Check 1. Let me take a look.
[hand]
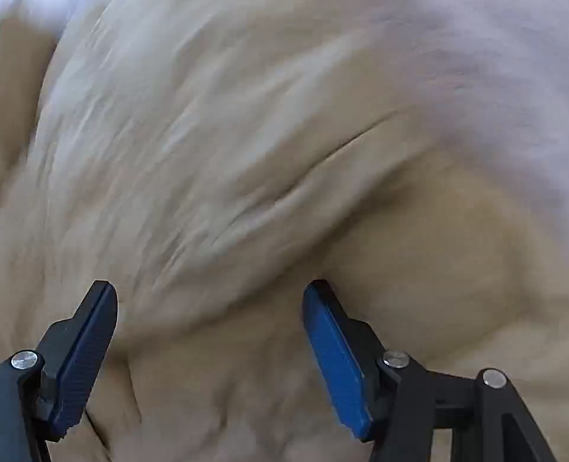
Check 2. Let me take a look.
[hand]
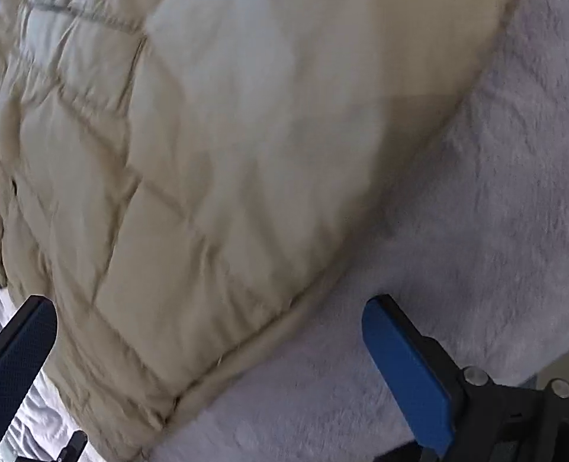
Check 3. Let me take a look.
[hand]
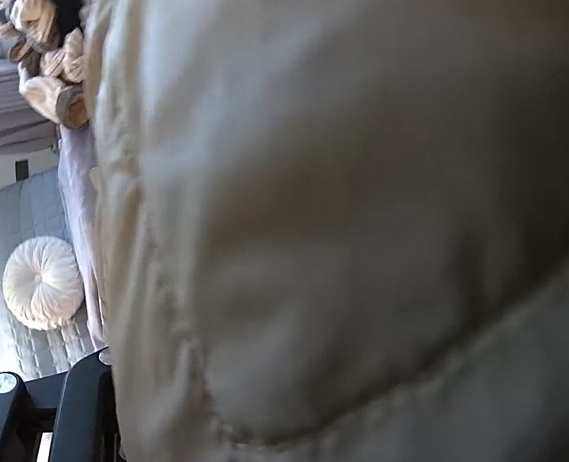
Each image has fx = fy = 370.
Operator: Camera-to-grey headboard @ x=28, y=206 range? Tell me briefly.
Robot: Maybe 1407 mm.
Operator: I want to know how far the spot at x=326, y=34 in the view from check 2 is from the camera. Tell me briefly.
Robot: Roughly 82 mm from the viewpoint.
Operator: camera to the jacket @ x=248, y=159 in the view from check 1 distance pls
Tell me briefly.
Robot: It's roughly 128 mm from the lens.
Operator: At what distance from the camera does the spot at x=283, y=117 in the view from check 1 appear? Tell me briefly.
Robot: 123 mm from the camera.
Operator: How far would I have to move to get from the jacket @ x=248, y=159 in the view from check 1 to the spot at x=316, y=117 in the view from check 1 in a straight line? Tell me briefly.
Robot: Approximately 28 mm.
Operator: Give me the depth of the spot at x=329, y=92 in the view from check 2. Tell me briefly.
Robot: Estimated at 87 mm.
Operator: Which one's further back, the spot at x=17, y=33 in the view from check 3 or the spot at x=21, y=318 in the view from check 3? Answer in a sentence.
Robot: The spot at x=21, y=318 in the view from check 3 lies farther out.
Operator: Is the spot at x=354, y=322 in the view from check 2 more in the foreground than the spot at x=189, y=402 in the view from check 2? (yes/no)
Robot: Yes.
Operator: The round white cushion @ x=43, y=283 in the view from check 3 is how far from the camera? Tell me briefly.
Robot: About 1155 mm.
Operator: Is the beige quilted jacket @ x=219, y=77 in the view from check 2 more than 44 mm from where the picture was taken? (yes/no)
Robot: Yes.
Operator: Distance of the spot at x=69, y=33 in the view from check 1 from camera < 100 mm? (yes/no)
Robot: No.
